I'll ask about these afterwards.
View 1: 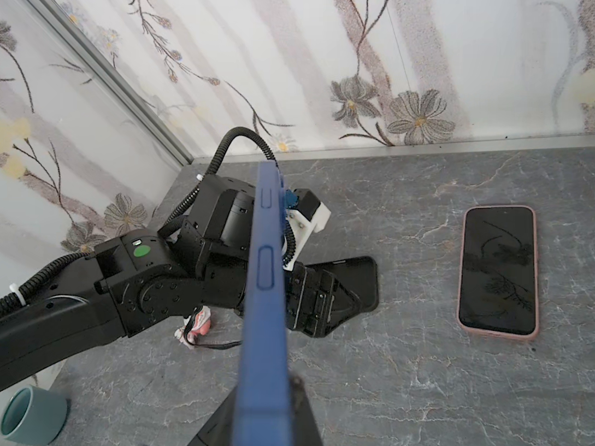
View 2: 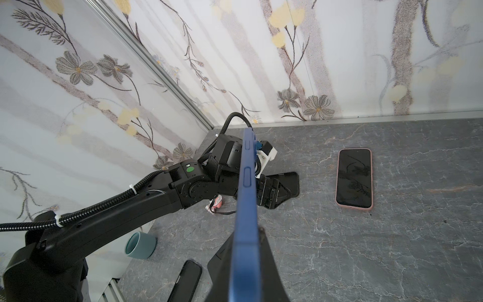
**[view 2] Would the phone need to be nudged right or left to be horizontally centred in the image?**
left

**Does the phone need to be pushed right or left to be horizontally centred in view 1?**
left

